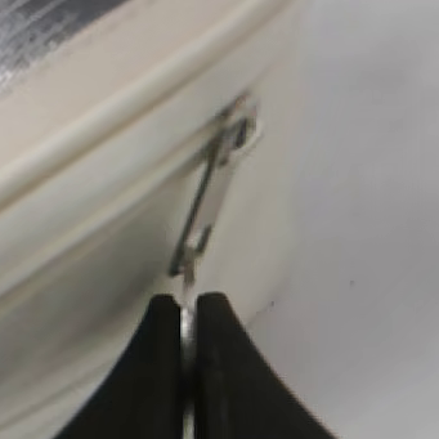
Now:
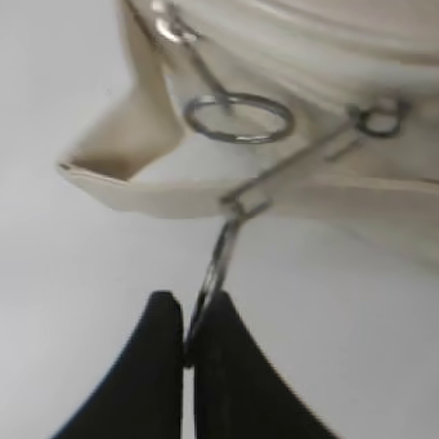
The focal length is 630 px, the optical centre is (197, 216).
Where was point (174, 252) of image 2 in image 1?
out of view
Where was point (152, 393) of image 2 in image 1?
on the gripper
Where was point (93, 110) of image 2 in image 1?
out of view
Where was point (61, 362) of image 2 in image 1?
out of view
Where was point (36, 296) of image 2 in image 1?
out of view
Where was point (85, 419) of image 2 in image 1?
on the gripper
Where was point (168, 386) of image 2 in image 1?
on the gripper
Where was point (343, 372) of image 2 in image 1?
out of view
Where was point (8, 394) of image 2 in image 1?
out of view
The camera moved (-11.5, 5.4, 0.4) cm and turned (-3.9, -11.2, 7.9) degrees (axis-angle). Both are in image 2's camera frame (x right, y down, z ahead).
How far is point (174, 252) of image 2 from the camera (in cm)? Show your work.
In image 1: out of view, so can't triangulate
Depth by eye ≈ 22.5 cm
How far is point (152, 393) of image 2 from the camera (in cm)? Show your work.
In image 1: it moves with the camera, so can't triangulate
Depth by eye ≈ 8.4 cm
